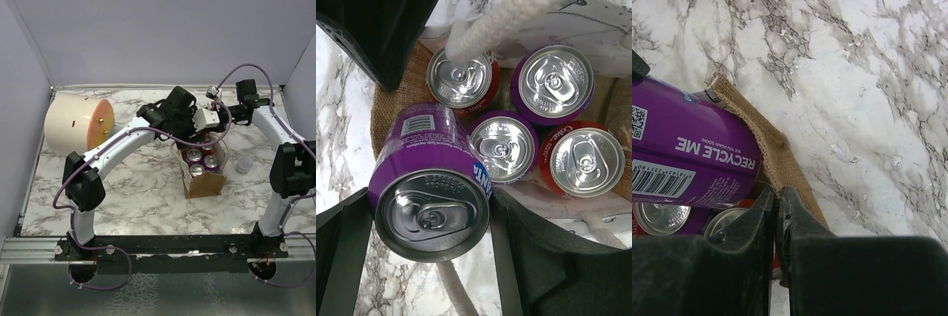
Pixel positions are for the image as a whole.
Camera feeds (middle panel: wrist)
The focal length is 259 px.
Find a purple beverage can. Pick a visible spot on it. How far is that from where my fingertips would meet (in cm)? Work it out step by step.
Where the fingertips would meet: at (431, 193), depth ≈ 14.9 cm
Purple beverage can: at (429, 198), depth ≈ 11.5 cm
Forward = object depth - fingertip depth = 11.5 - 14.9 = -3.4 cm
Right of the fingertips ≈ 0.0 cm
Down from the fingertips ≈ -0.2 cm
Distance = √(forward² + right² + down²) = √((-3.4)² + 0.0² + (-0.2)²) = 3.4 cm
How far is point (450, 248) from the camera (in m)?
0.126
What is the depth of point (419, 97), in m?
0.220
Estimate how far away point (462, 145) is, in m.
0.130
